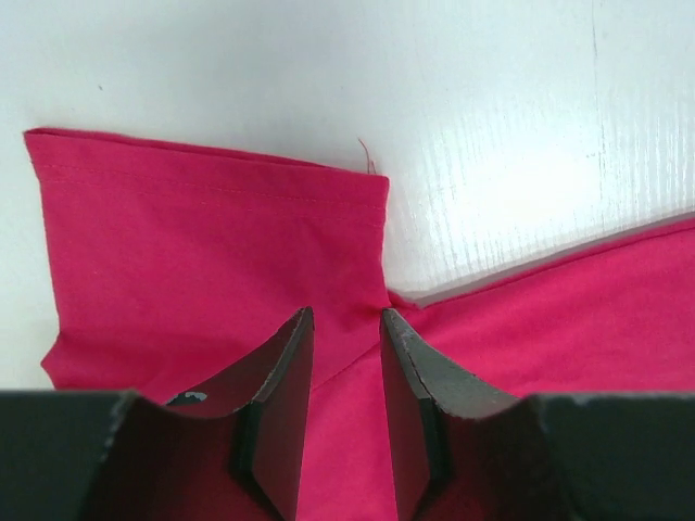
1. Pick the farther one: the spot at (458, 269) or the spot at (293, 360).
The spot at (458, 269).
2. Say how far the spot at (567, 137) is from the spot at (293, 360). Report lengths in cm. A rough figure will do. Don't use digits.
Thirteen centimetres.
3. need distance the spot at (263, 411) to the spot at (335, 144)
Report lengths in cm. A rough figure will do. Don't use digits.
Thirteen centimetres.
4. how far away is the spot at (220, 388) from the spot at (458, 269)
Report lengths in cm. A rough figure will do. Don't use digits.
Twelve centimetres.
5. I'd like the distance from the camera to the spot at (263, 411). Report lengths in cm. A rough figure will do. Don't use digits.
Six centimetres.
